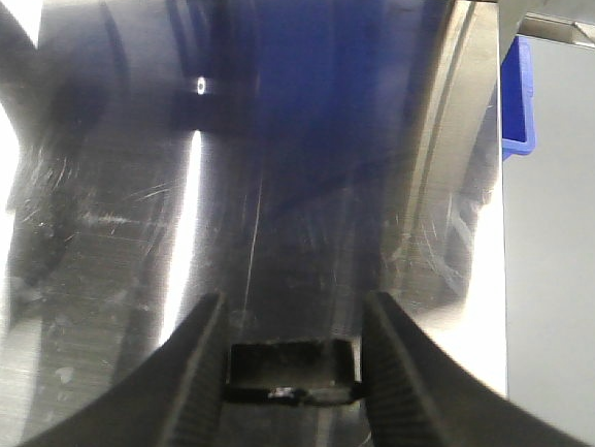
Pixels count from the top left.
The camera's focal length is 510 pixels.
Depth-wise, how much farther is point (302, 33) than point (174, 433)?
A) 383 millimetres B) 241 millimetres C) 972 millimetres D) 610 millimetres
A
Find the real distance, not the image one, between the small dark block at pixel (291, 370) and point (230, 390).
14 millimetres
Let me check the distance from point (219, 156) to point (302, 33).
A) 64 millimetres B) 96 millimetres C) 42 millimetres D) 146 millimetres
D
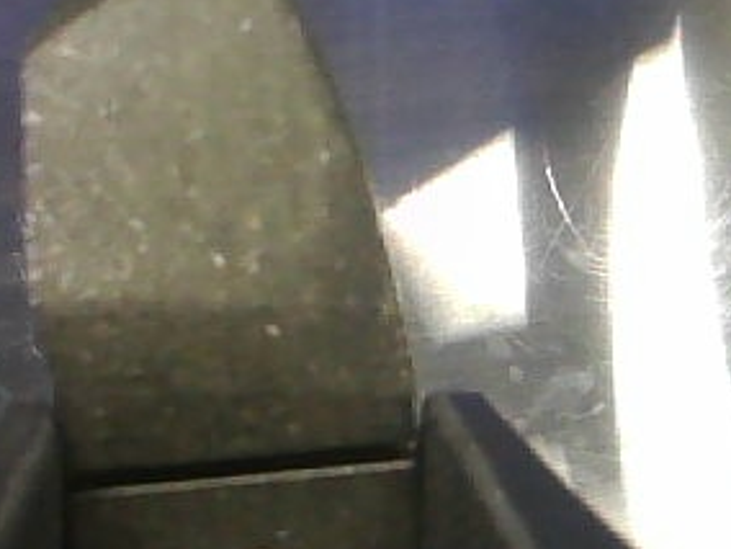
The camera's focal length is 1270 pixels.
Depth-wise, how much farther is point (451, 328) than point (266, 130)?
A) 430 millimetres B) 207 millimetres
B
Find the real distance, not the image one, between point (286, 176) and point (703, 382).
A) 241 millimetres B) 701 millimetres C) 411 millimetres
A
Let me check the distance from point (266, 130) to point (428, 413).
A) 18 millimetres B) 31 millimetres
B
